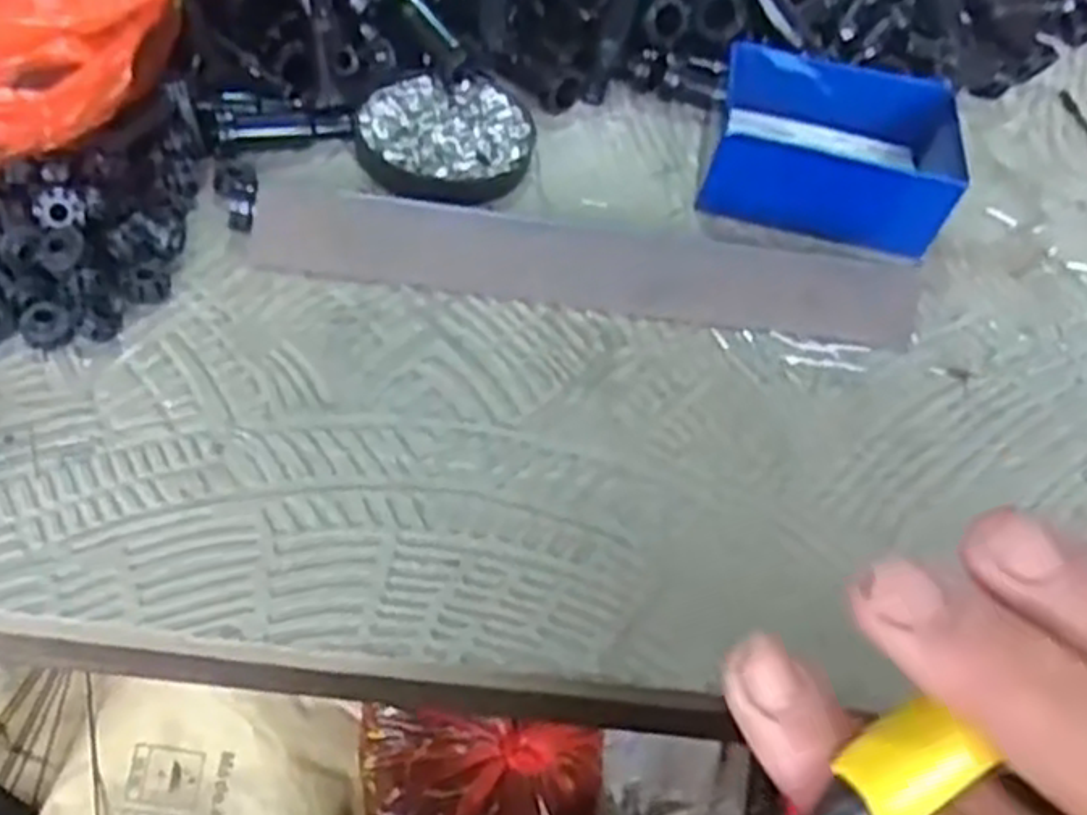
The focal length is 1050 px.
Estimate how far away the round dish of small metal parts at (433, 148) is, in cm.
49.8
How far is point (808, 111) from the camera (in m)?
0.472
